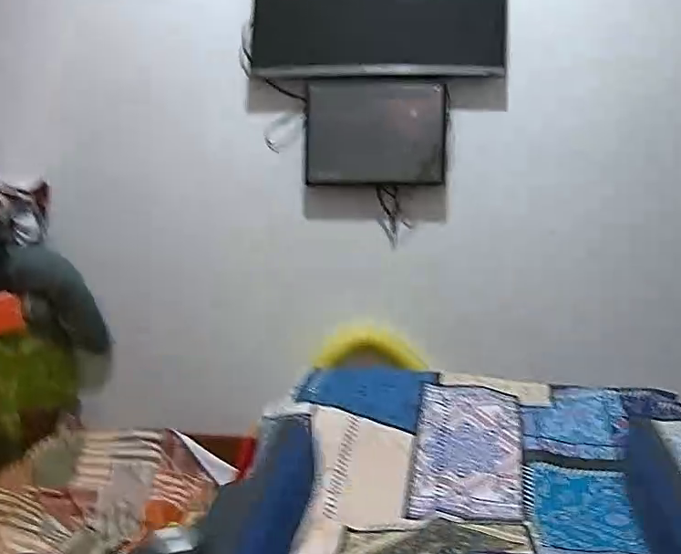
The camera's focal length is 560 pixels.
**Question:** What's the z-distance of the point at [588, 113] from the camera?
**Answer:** 1.49 metres

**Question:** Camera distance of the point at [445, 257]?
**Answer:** 1.62 metres

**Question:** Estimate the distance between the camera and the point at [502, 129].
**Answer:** 1.53 metres

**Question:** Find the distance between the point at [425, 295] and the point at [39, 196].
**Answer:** 1.31 metres

